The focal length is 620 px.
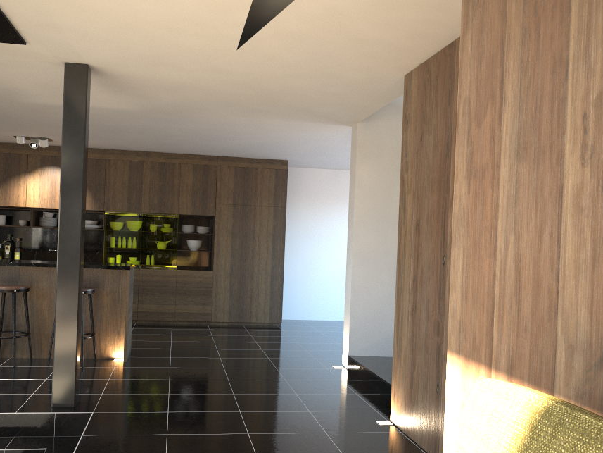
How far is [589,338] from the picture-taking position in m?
1.37

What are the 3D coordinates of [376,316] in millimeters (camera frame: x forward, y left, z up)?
(6845, -824, -988)

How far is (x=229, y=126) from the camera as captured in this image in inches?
289

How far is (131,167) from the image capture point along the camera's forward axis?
9.65 metres

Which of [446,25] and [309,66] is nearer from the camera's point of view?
[446,25]

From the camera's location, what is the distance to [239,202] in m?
9.97

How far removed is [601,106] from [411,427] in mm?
3484

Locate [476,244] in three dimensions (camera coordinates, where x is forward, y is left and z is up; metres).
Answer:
(1.90, -0.53, -0.05)

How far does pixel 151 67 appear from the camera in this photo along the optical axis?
4.93 metres

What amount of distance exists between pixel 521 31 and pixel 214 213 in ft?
27.6

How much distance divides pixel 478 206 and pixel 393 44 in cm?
256

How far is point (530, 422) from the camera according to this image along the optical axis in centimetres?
113

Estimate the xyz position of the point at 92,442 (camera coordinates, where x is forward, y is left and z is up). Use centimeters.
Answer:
(401, 137, -142)

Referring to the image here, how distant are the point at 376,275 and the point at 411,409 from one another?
2.53 m

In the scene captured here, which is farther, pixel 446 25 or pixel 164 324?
pixel 164 324

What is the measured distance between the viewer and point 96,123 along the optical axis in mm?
7447

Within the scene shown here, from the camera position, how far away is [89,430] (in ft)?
14.0

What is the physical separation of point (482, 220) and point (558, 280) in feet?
1.35

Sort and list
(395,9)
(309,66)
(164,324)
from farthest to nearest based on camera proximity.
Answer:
(164,324) → (309,66) → (395,9)

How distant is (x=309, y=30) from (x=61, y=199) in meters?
2.33

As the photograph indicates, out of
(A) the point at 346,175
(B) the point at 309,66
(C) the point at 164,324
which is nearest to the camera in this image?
(B) the point at 309,66

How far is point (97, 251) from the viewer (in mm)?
10287

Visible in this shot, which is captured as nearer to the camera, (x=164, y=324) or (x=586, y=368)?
(x=586, y=368)
